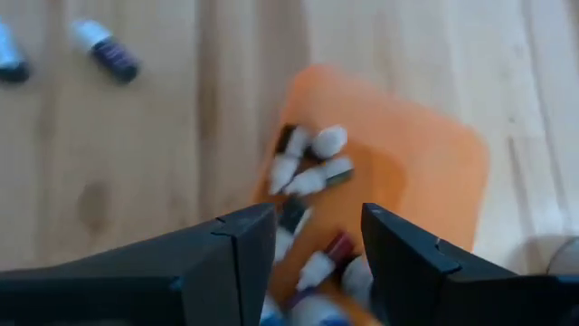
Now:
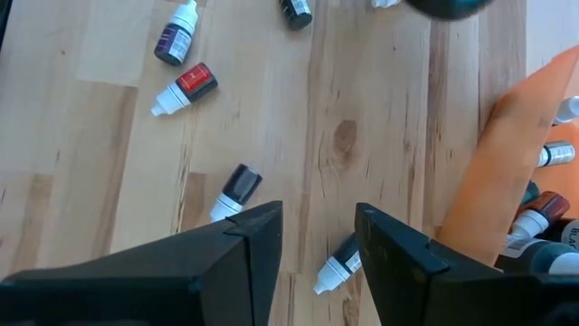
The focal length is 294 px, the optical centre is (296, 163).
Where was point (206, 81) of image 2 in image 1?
out of view
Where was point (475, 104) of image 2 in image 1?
[255, 141]
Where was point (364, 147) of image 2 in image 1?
[115, 213]
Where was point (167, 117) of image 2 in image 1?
out of view
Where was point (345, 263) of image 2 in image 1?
out of view
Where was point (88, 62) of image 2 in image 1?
out of view
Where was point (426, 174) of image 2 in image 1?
hidden
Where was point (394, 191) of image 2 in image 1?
hidden
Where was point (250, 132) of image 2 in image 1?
out of view
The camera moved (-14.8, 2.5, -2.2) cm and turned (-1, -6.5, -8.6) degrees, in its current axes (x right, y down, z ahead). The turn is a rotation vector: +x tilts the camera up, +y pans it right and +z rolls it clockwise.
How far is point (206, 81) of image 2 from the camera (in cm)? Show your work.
In image 1: out of view, so can't triangulate
Estimated depth ≈ 19.8 cm
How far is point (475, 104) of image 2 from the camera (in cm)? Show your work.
In image 1: (255, 141)
Lens distortion: small
Without the rotation = (255, 141) rotated by (1, 6.5, 8.6) degrees = (293, 133)
Disparity in x = 293 − 475 = -182 px
Pixels from centre = 293 − 296 = -3 px
Depth = (focal length × move right − pixels from centre × move ahead) / disparity = (294 × (-14.8) − (-3) × (-2.2)) / (-182) = (-4351.2 − 6.6) / (-182) = -4357.8 / (-182) = 23.9 cm
